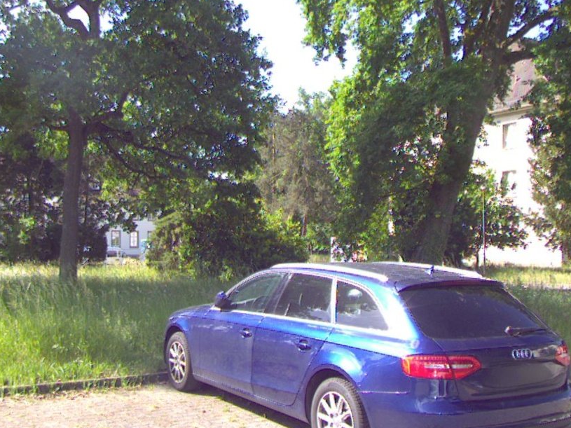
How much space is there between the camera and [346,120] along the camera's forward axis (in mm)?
28323

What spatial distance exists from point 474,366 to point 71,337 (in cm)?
512

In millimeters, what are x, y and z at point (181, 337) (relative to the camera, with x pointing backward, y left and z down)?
(-7426, 1149, 1305)

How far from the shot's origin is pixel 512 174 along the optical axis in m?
54.2

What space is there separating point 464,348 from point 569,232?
3841 cm

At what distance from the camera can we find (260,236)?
2887 cm

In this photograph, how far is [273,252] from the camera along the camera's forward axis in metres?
28.3

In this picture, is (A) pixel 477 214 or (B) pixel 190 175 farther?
(A) pixel 477 214

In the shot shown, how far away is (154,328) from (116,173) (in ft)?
68.2

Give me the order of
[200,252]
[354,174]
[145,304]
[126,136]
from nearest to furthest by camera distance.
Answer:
[145,304]
[354,174]
[126,136]
[200,252]

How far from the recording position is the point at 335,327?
5293 mm

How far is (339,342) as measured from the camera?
5160 millimetres

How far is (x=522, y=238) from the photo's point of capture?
153 ft

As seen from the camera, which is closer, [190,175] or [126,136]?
[126,136]

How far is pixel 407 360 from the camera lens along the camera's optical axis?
4.75 metres

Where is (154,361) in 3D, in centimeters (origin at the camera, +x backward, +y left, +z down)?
(-811, 158, 171)

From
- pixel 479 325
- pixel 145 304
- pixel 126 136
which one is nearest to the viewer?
pixel 479 325

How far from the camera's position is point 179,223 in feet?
98.2

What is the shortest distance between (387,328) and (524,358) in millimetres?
968

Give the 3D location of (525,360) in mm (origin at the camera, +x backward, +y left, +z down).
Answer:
(-4977, -1645, 983)

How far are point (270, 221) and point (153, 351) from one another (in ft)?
74.8

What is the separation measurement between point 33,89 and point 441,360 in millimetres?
14161

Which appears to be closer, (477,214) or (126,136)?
(126,136)
